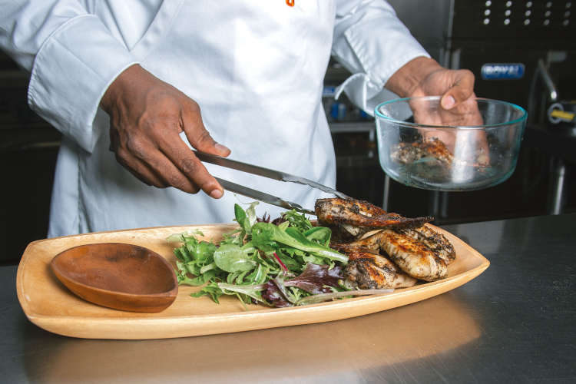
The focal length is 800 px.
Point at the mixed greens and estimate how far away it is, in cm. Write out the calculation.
Position in the image: (265, 262)
Opposite edges: (176, 256), (368, 292)
Size in pixels = sqrt((368 - 176)^2 + (292 - 256)^2) = 195 px
True size ≈ 21.7 cm
Depth = focal length * true size / size in pixels = 800 * 21.7 / 195 = 89.0 cm
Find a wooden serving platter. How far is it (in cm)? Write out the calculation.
Position in the image: (200, 309)
Opposite edges: (20, 297), (488, 263)
Size in pixels = sqrt((488 - 20)^2 + (297 - 263)^2) = 469 px
True size ≈ 47.4 cm
Depth = focal length * true size / size in pixels = 800 * 47.4 / 469 = 80.9 cm
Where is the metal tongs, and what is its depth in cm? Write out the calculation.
Position in the image: (267, 175)
Opposite edges: (196, 157), (349, 198)
Size in pixels = sqrt((349 - 196)^2 + (198 - 157)^2) = 158 px
True size ≈ 18.4 cm
Depth = focal length * true size / size in pixels = 800 * 18.4 / 158 = 93.2 cm
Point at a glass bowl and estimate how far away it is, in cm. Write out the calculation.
Position in the image: (448, 142)
Opposite edges: (378, 140), (519, 144)
Size in pixels = sqrt((519 - 378)^2 + (144 - 140)^2) = 141 px
True size ≈ 18.5 cm
Depth = focal length * true size / size in pixels = 800 * 18.5 / 141 = 105.0 cm
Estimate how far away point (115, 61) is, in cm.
98.6
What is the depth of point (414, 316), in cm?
84.5
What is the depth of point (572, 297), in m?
0.89
